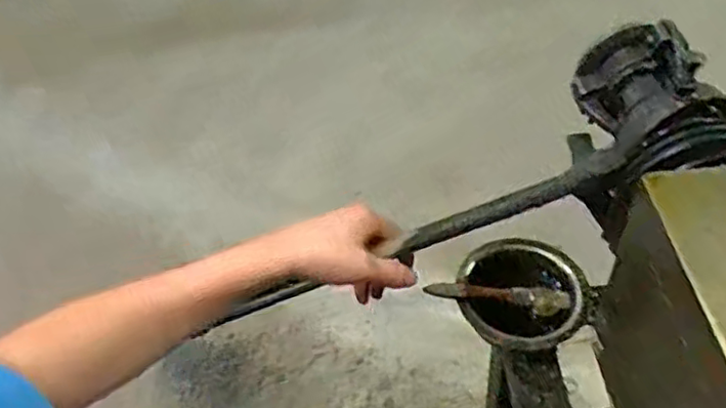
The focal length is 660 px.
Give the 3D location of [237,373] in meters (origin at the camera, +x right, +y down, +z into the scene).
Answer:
(-0.302, 0.406, 1.584)

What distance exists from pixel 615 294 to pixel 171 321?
1.119 ft

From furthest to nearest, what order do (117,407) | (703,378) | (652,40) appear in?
(117,407) → (652,40) → (703,378)

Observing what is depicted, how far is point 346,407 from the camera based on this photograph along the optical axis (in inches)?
57.63

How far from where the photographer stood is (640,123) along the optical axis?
545 mm

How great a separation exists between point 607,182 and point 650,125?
5.9 cm

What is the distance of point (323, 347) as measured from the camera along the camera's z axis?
1.589m

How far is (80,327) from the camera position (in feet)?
1.453

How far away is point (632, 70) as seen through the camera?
2.004 feet

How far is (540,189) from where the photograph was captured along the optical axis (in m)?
0.557

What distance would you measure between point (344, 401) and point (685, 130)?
3.601ft

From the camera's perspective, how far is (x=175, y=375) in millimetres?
1533

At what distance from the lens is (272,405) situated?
1483 mm

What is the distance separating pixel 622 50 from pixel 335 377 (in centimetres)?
107.4

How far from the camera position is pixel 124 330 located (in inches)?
18.08

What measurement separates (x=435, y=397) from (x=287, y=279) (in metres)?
1.086

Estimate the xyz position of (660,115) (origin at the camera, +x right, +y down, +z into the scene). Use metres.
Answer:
(0.238, -0.071, 0.528)

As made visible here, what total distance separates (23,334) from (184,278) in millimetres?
107

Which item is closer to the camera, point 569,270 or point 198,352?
point 569,270

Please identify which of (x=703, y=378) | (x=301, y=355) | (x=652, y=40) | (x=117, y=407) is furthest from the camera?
(x=301, y=355)

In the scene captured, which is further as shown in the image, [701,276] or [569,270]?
[569,270]

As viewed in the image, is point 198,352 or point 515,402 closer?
point 515,402

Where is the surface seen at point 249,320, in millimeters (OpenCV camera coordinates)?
(-278, 284, 1616)
